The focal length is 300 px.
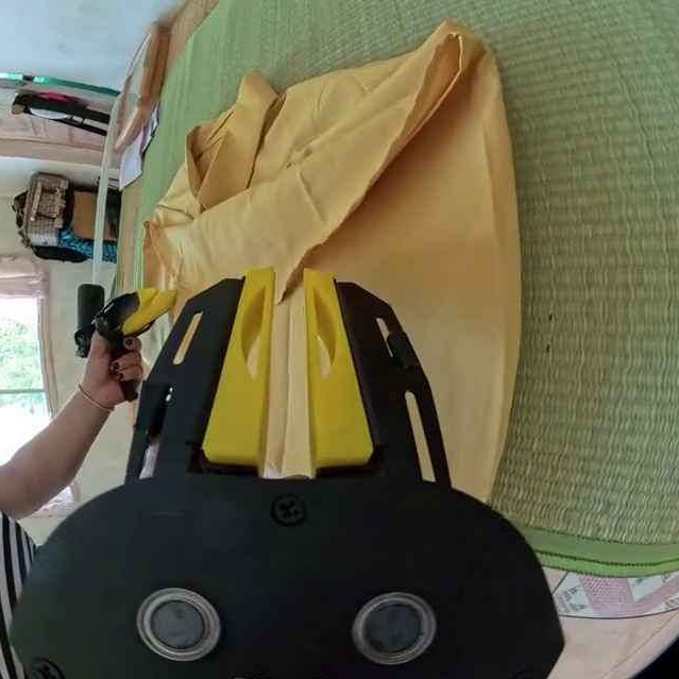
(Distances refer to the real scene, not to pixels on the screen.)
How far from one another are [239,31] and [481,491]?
0.603 meters

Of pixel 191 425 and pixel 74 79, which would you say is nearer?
pixel 191 425

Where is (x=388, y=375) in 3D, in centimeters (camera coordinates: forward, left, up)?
(8.3, -1.3, -1.0)

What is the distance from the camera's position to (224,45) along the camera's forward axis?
303 millimetres

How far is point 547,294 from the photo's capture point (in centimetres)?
13.3

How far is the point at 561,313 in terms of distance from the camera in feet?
0.422

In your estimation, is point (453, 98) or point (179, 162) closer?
point (453, 98)

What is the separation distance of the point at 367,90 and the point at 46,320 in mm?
3094

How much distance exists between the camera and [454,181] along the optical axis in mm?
147

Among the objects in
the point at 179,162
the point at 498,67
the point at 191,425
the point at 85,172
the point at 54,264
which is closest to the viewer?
the point at 191,425

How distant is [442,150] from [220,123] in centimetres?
33.7

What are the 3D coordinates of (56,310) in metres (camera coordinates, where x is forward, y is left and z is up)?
(1.908, 2.491, 0.129)

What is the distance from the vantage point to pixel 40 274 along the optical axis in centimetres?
169.4

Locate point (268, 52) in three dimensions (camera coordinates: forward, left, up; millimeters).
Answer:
(245, 75, 342)

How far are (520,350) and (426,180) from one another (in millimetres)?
108

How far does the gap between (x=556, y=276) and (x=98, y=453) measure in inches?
139.87

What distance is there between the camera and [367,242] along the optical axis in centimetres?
19.0

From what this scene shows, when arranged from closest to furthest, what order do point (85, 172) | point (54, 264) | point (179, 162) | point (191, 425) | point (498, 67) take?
point (191, 425) < point (498, 67) < point (179, 162) < point (85, 172) < point (54, 264)

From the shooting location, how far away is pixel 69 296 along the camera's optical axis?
1976 mm

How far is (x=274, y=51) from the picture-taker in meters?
0.238

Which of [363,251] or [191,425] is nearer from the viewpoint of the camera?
[191,425]

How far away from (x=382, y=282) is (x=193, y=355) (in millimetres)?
135

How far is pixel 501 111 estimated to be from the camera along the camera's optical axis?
117mm
